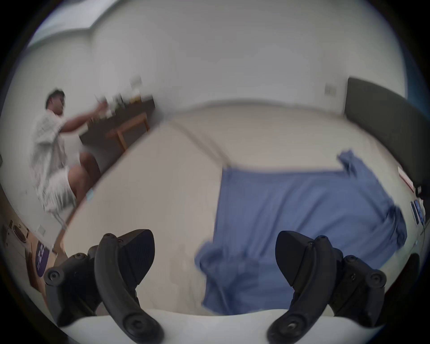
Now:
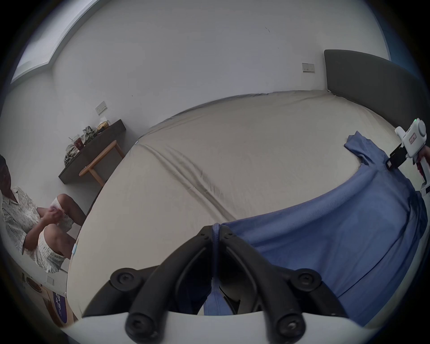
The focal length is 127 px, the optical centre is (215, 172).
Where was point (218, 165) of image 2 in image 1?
[238, 146]
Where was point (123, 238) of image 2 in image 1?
[152, 181]
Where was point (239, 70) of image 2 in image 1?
[268, 78]
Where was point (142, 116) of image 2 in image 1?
[174, 97]
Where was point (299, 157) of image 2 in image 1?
[297, 153]
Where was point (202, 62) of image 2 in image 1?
[238, 63]
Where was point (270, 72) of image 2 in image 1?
[295, 87]
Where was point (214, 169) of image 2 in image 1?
[235, 147]
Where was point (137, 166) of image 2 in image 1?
[168, 136]
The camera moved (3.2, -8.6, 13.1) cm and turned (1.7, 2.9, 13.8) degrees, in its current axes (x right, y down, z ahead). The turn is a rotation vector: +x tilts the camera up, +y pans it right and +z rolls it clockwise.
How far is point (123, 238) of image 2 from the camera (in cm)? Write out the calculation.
Same point in image 1: (152, 181)
Lens distortion: too large to triangulate
Depth by eye ≈ 26.1 cm
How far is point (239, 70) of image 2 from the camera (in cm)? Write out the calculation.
Same point in image 1: (268, 78)
Lens distortion: too large to triangulate
Depth by eye ≈ 85.4 cm
